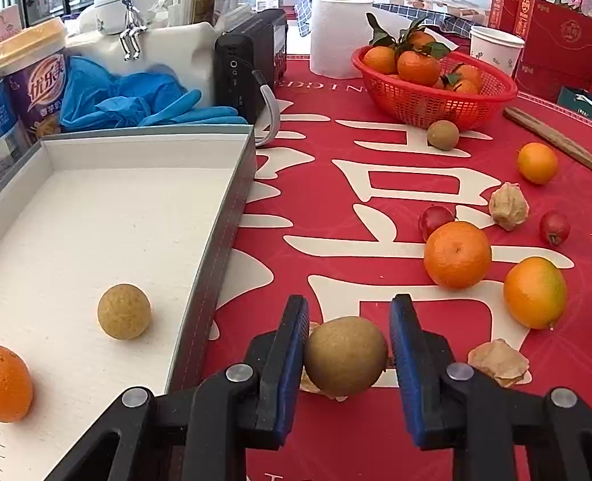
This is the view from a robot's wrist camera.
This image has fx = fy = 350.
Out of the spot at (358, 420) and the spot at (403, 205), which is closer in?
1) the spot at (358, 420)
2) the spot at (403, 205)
1
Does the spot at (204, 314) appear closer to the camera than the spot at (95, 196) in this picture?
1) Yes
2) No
1
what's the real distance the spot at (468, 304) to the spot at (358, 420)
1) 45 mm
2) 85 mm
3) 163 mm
2
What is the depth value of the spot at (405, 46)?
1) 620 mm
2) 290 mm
2
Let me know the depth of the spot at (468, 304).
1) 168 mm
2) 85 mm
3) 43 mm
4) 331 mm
1
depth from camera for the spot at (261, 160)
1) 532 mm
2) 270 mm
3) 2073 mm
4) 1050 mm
2
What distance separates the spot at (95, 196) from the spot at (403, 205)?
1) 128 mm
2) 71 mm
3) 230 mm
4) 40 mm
3
